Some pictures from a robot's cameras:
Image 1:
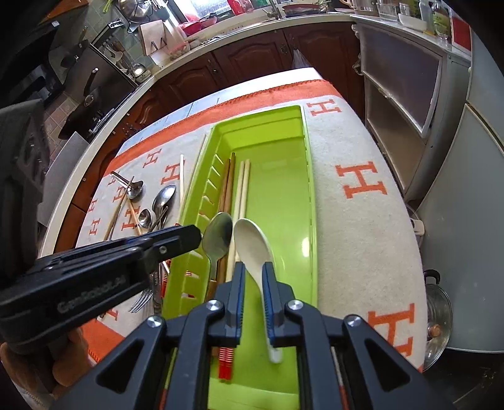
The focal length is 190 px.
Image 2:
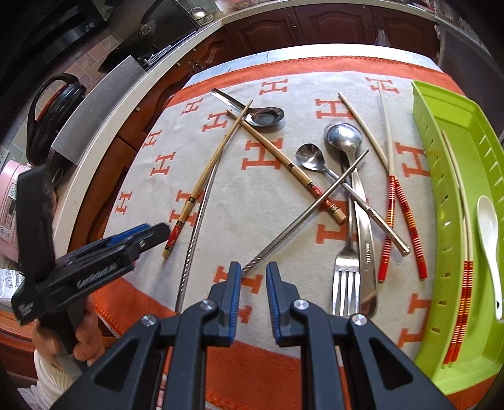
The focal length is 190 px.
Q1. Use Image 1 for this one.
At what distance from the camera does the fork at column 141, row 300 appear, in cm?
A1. 20 cm

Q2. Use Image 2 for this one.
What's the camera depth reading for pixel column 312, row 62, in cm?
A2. 26 cm

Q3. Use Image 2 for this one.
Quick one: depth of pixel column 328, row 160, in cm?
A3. 18 cm

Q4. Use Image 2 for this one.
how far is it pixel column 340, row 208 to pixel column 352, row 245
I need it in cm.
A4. 3 cm

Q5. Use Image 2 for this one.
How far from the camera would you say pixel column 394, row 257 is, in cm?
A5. 12 cm

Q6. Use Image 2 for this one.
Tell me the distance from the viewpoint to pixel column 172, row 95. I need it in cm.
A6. 47 cm

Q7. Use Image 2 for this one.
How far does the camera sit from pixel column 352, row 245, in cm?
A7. 14 cm

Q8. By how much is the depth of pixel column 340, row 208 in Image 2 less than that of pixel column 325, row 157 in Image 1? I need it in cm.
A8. 5 cm

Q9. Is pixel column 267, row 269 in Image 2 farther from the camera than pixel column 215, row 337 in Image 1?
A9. Yes

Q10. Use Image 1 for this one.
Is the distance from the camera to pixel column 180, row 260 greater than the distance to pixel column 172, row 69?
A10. No

